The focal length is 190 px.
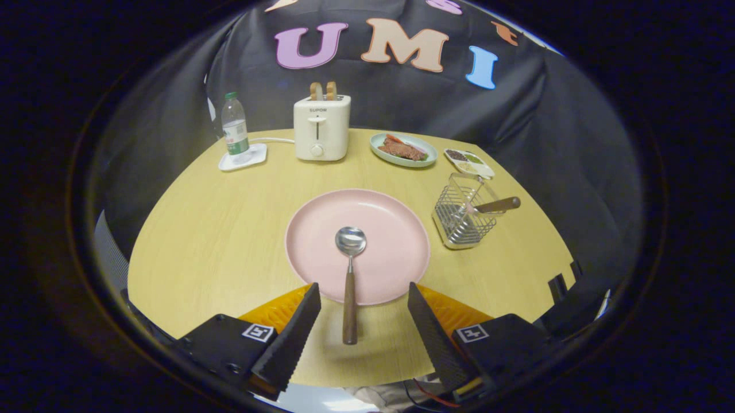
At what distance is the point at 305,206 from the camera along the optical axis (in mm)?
283

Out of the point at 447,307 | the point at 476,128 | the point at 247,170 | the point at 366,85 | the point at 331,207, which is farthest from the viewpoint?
the point at 476,128

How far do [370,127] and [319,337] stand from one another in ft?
2.782

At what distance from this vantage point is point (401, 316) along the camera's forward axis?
0.204m

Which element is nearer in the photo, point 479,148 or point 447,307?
point 447,307

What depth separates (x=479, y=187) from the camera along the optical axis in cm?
29.5

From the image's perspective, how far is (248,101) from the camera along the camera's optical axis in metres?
0.539

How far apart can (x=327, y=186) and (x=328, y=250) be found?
0.573ft

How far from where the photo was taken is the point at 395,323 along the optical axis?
7.68 inches

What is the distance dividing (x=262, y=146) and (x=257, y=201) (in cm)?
26.7

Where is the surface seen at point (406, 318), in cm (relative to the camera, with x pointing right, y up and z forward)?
(4.5, -15.2, 20.2)

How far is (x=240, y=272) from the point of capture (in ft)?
0.692

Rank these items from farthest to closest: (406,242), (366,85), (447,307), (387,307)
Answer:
(366,85), (406,242), (387,307), (447,307)

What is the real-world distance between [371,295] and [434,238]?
0.540 feet

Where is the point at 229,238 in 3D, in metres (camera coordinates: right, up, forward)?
(-0.235, -0.046, 0.245)

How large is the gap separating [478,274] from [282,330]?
0.986 ft

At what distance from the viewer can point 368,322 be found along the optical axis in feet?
0.639

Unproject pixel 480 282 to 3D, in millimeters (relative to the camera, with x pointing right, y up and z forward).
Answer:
(179, -128, 252)

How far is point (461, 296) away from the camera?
0.232m

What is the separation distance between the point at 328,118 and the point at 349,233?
0.906 feet

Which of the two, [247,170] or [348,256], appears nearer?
[348,256]

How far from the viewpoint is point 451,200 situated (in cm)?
29.5
